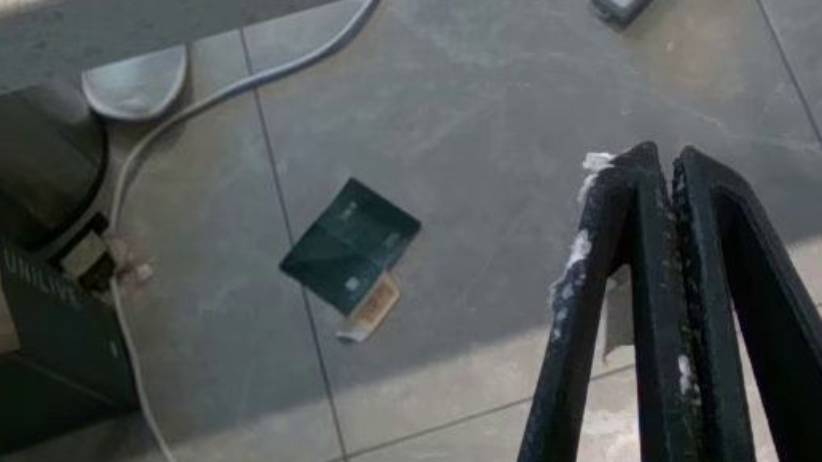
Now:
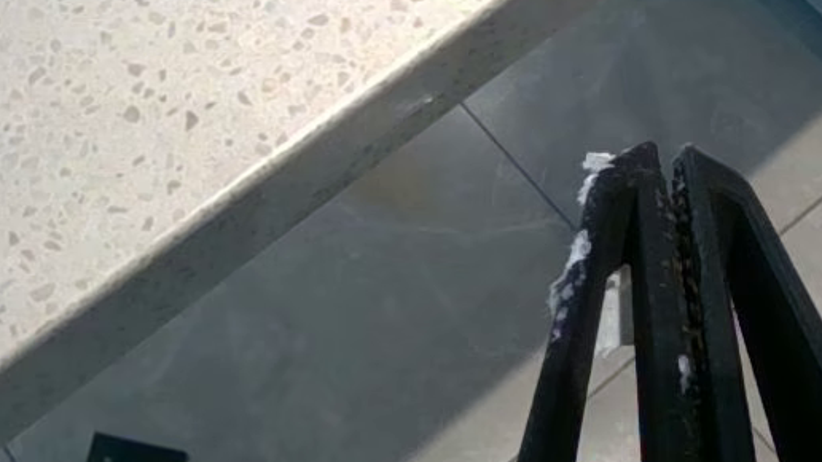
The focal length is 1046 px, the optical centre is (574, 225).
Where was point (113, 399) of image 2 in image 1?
[374, 154]
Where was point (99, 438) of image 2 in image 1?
[352, 183]
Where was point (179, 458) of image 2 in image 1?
[413, 225]
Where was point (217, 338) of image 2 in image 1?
[480, 138]
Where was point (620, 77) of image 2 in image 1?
out of view
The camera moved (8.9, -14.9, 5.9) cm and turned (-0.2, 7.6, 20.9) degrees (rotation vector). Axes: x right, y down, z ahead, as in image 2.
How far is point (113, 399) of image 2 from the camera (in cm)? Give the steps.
Match in image 1: (374, 154)
Lens distortion: small
Without the rotation = (374, 154) rotated by (0.2, -7.6, -20.9) degrees = (215, 252)
Shift in y = 252 - 399 = -147 px
Pixels from centre = 252 - 225 = 27 px
Depth = (focal length · move down - pixels from centre · move ahead) / shift = (1046 · (-14.9) - 27 · 5.9) / (-147) = (-15585.4 - 159.3) / (-147) = -15744.7 / (-147) = 107.1 cm
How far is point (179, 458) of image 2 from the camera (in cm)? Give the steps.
Match in image 1: (413, 225)
Lens distortion: small
Without the rotation = (413, 225) rotated by (0.2, -7.6, -20.9) degrees = (281, 306)
Shift in y = 306 - 458 = -152 px
Pixels from centre = 306 - 225 = 81 px
Depth = (focal length · move down - pixels from centre · move ahead) / shift = (1046 · (-14.9) - 81 · 5.9) / (-152) = (-15585.4 - 477.9) / (-152) = -16063.3 / (-152) = 105.7 cm
